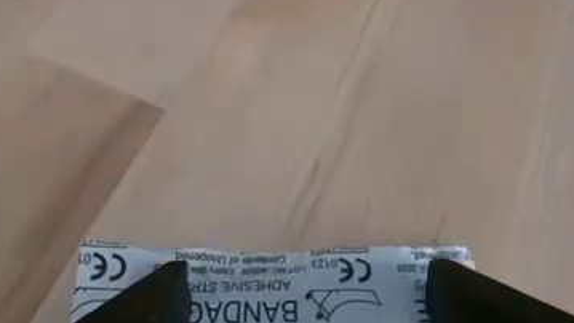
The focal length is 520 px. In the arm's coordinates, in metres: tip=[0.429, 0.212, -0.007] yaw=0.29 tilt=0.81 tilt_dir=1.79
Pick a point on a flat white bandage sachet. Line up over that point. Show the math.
Flat white bandage sachet: at (274, 314)
Where the gripper would land: (319, 279)
Error right in the picture ≈ -0.010 m
Error up in the picture ≈ -0.009 m
Picture right, in the arm's axes = (cos(yaw), sin(yaw)) = (cos(0.29), sin(0.29)) = (0.958, 0.286)
Picture up, in the arm's axes = (-sin(yaw), cos(yaw)) = (-0.286, 0.958)
Move = error right * picture right + error up * picture up = -0.010 * (0.958, 0.286) + (-0.009) * (-0.286, 0.958) = (-0.007, -0.011) m
Goal = tip + move = (0.429, 0.212) + (-0.007, -0.011) = (0.422, 0.201) m
Distance to move = sqrt((-0.007)^2 + (-0.011)^2) = 0.013 m
Lined up to begin with (within 0.02 m)? 0.013 < 0.02, so yes
